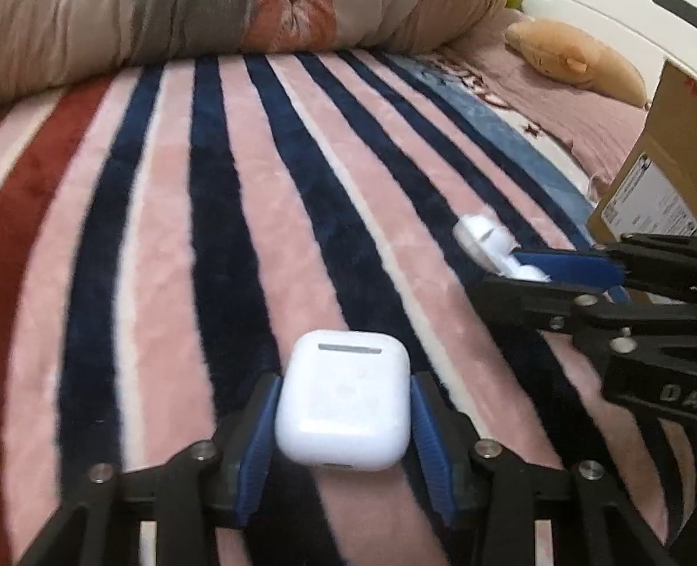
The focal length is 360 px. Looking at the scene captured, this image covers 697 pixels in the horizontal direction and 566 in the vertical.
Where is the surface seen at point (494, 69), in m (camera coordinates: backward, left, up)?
(-0.480, -0.242, 0.356)

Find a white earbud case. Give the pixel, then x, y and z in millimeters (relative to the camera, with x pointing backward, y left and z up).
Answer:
[345,408], at (-102, 1, -37)

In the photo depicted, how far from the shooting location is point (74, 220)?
0.170m

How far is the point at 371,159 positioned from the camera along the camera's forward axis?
26.1cm

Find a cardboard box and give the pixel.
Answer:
(668, 169)

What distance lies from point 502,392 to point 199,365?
13.7 centimetres

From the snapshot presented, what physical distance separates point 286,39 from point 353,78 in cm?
12.5

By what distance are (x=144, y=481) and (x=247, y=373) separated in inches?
2.86

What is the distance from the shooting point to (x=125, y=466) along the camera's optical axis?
0.330ft

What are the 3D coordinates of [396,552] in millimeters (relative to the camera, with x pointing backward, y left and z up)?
(-102, -18, -97)

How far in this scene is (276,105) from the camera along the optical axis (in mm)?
305

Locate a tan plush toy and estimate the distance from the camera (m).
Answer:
(574, 52), 0.346 m

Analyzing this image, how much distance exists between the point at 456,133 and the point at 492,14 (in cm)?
37.2

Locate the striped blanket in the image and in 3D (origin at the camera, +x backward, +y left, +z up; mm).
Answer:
[172,245], at (-172, 93, 20)

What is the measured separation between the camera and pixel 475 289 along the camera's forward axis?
140 millimetres

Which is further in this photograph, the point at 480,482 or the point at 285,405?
the point at 285,405

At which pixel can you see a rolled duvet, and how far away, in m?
(172, 6), 0.286 m

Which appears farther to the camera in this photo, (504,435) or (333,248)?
(333,248)

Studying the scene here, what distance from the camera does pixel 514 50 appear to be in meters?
0.462

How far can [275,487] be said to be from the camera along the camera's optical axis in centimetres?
11.1

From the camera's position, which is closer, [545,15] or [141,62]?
[141,62]

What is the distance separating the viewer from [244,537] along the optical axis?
3.80 inches
